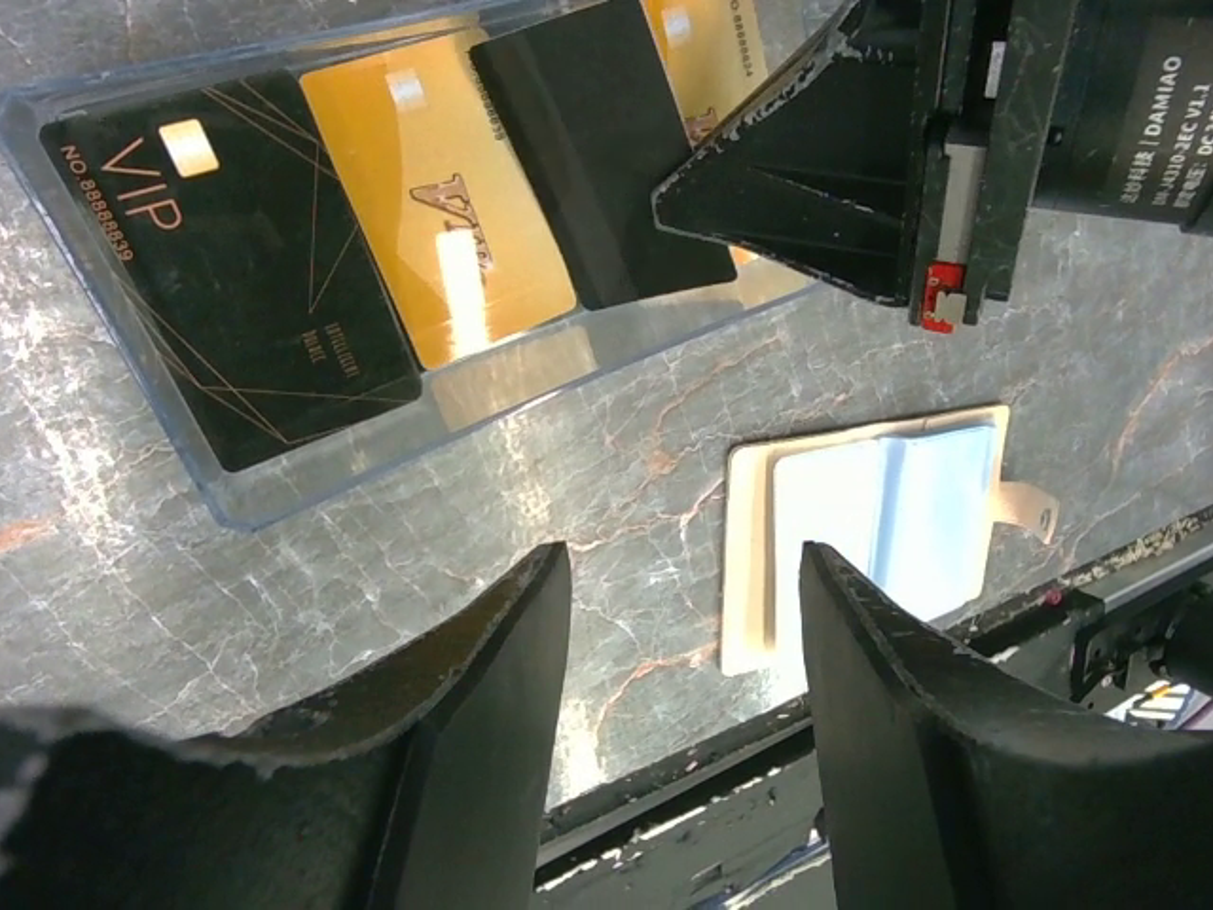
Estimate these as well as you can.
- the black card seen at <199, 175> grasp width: 5.2cm.
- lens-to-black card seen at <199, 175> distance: 18.7cm.
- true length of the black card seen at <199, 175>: 8.4cm.
